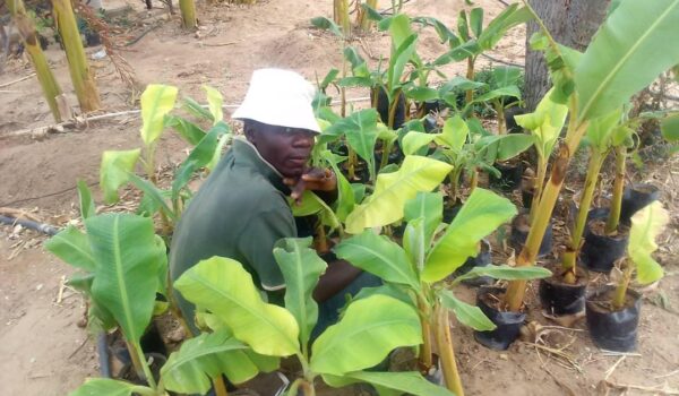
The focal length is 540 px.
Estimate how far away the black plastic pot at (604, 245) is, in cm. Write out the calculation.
Edge pixels: (603, 207), (603, 273)
True size: about 35.8 cm
Apparent size = 273 - 207 = 66 px
Distance from the camera = focal length * true size / apparent size = 540 * 35.8 / 66 = 292.9 cm
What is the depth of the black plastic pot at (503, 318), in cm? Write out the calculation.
Edge pixels: (500, 286), (500, 350)
True size: about 29.6 cm
Apparent size = 350 - 286 = 64 px
Distance from the camera = focal length * true size / apparent size = 540 * 29.6 / 64 = 249.8 cm
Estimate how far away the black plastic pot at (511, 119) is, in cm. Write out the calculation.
Edge pixels: (514, 106), (514, 133)
True size: about 20.5 cm
Apparent size = 133 - 106 = 27 px
Distance from the camera = focal length * true size / apparent size = 540 * 20.5 / 27 = 410.0 cm
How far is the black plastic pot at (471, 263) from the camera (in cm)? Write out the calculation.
Edge pixels: (481, 240), (481, 286)
True size: about 24.5 cm
Apparent size = 286 - 240 = 46 px
Distance from the camera = focal length * true size / apparent size = 540 * 24.5 / 46 = 287.6 cm
